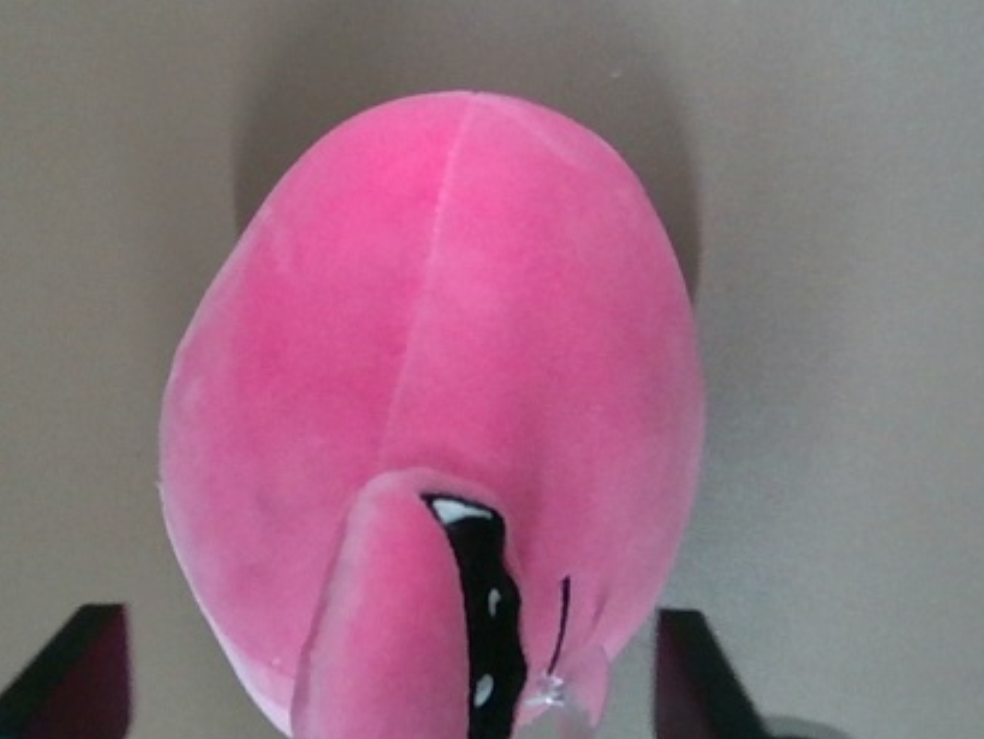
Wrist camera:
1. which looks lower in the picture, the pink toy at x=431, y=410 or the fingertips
The fingertips are lower in the picture.
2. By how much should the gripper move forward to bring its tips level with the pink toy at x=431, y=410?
Along the gripper's pointing direction, the pink toy at x=431, y=410 lies ahead of the fingertips by 1.6 cm.
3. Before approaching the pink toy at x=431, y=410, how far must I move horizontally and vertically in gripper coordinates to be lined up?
The sideways and vertical offset from the gripper's axis to the pink toy at x=431, y=410 is 0.6 cm to the right and 4.4 cm up.
